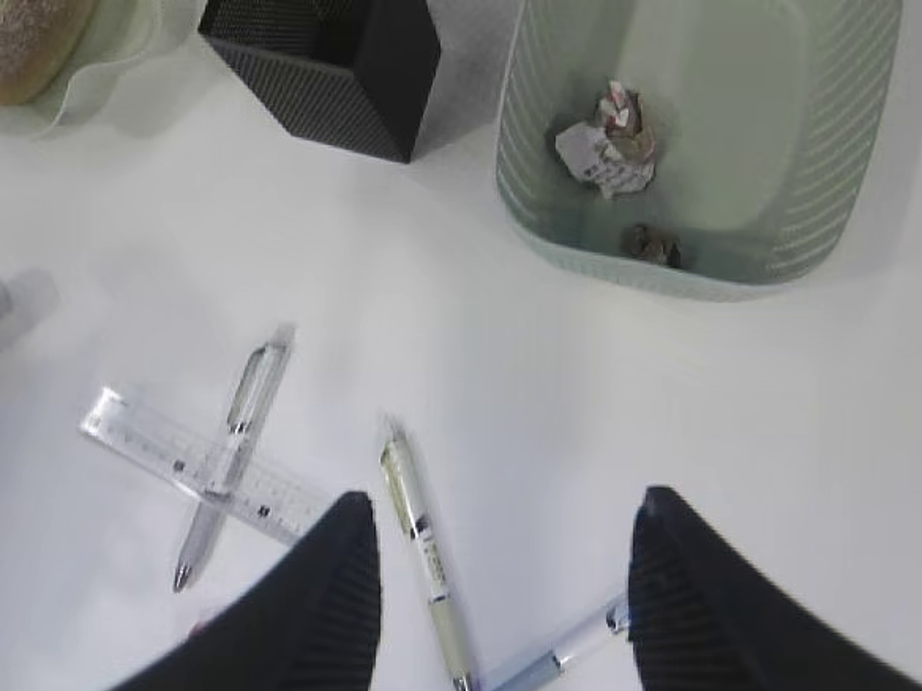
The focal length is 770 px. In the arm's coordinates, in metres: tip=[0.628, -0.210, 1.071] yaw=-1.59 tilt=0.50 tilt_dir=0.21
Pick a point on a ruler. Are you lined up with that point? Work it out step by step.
Ruler: pixel (281, 508)
Going straight down, the gripper lands at: (556, 426)
Offset right in the image ≈ -0.143 m
Offset up in the image ≈ -0.043 m
Image right, in the arm's axes = (cos(yaw), sin(yaw)) = (cos(-1.59), sin(-1.59)) = (-0.019, -1.000)
Image up, in the arm's axes = (-sin(yaw), cos(yaw)) = (1.000, -0.019)
Move = offset right × image right + offset up × image up = -0.143 × (-0.019, -1.000) + (-0.043) × (1.000, -0.019) = (-0.040, 0.144) m
New position = tip + move = (0.628, -0.210) + (-0.040, 0.144) = (0.588, -0.066) m
Length of the move = √((-0.040)² + 0.144²) = 0.149 m
Lined up (within 0.02 m)? 0.149 ≥ 0.02, so no
